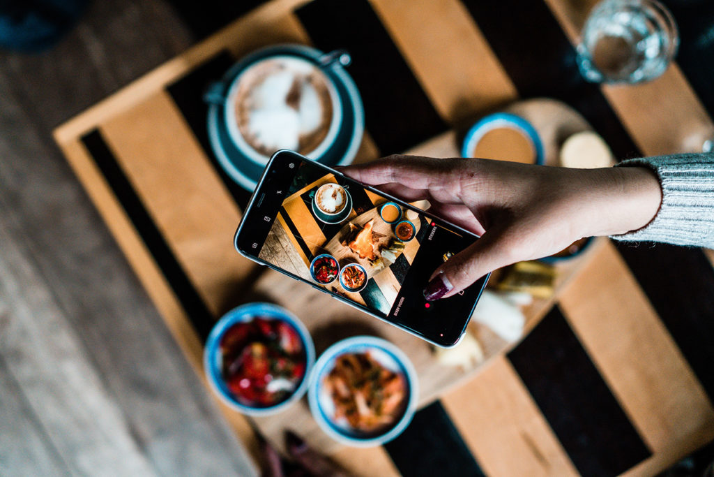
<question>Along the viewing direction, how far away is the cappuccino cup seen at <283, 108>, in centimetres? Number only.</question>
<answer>41.8</answer>
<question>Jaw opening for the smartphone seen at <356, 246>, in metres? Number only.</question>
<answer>0.080</answer>
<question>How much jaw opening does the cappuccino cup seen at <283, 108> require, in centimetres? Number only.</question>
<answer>9.8</answer>
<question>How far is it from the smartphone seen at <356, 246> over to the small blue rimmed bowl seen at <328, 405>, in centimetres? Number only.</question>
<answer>17.4</answer>
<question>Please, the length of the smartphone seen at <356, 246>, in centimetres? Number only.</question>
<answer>17.3</answer>
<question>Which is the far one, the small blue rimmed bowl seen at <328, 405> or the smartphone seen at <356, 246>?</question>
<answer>small blue rimmed bowl</answer>
